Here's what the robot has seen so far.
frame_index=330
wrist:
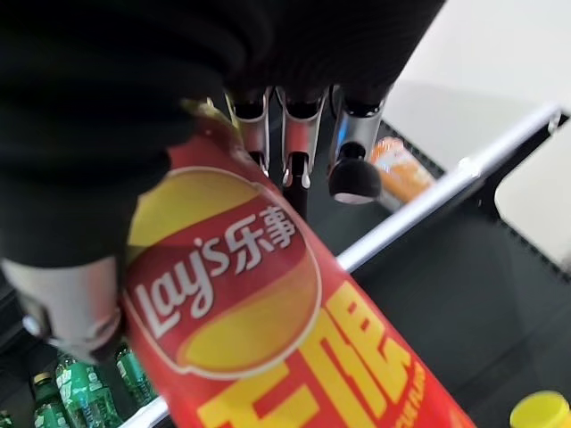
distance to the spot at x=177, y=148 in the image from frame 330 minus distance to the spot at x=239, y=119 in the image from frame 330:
-4.5 centimeters
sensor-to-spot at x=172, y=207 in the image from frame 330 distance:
7.7 centimeters
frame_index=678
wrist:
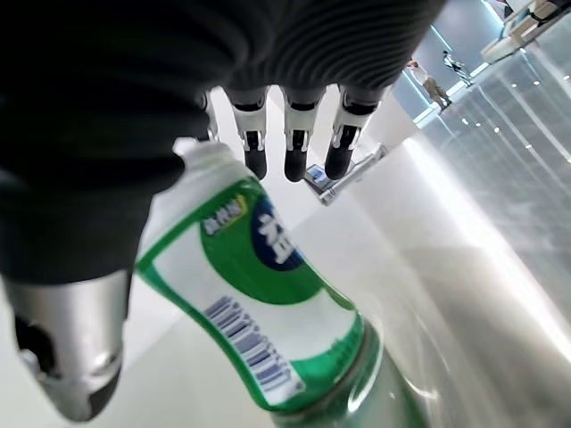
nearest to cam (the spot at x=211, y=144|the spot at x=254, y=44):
The spot at x=254, y=44
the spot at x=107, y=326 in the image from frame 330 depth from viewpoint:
7.4 centimeters
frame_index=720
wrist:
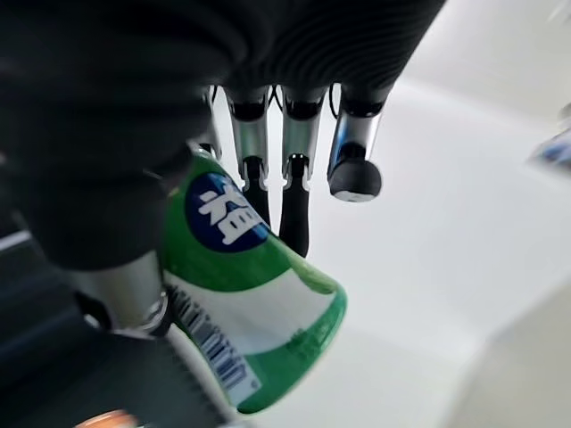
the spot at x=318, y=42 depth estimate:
6.7 centimeters
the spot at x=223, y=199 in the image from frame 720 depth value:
9.1 centimeters
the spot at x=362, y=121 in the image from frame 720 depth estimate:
11.1 centimeters
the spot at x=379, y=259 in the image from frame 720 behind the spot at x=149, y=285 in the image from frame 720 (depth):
74.9 centimeters
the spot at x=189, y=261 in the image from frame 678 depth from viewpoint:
9.3 centimeters
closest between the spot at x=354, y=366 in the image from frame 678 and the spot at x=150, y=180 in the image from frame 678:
The spot at x=150, y=180 in the image from frame 678
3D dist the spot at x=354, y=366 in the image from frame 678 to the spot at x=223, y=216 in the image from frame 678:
6.8 centimeters
